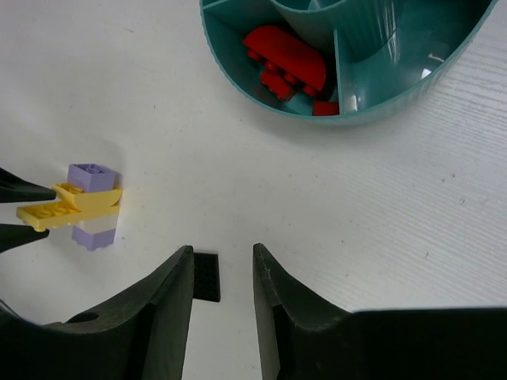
Q: Is the teal dish at [392, 47] situated to the left of the gripper? (Y/N)
A: N.
Q: which direction does the purple brick at [91, 177] need to go to line up with the gripper, right or left as seen in the picture?
A: right
Q: Does the teal dish at [392, 47] lie closer to the camera than the purple brick at [91, 177], or farther from it?
A: closer
Q: To get the teal dish at [392, 47] to the purple brick at [91, 177], which way does it have to go in the frame: down or up?
A: down
